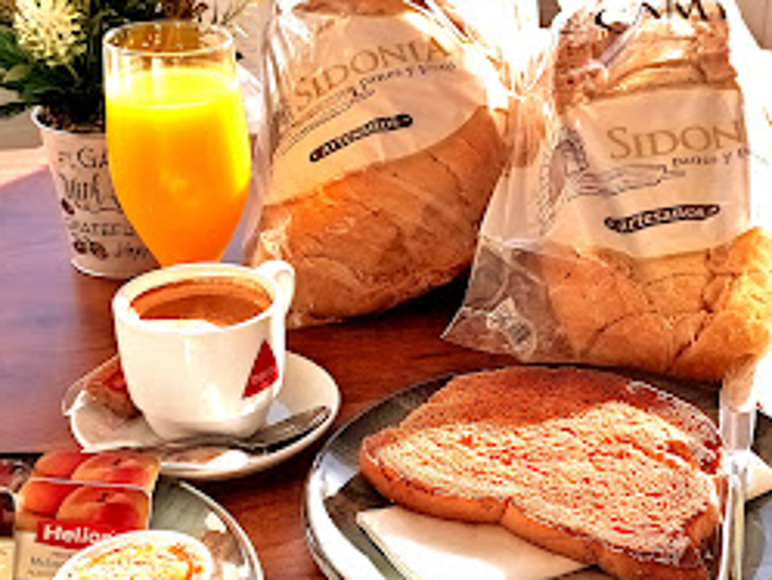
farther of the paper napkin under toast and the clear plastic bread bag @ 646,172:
the clear plastic bread bag
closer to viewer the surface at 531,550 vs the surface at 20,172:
the surface at 531,550
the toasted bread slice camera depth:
1061 millimeters
